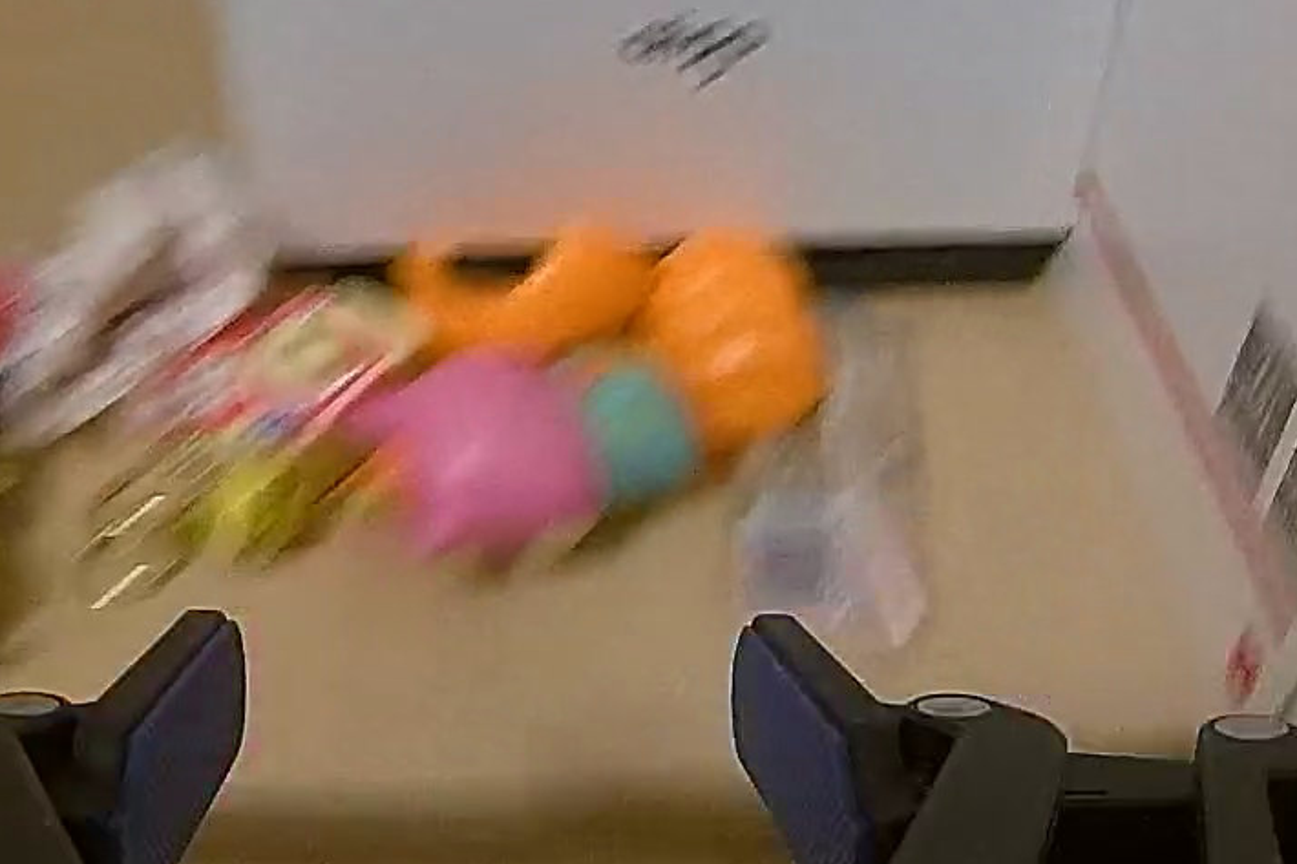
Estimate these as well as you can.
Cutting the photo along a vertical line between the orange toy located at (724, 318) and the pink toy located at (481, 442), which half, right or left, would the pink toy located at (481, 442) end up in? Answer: Left.
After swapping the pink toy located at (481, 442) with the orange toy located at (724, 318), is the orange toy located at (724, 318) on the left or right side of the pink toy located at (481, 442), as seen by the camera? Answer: Left.
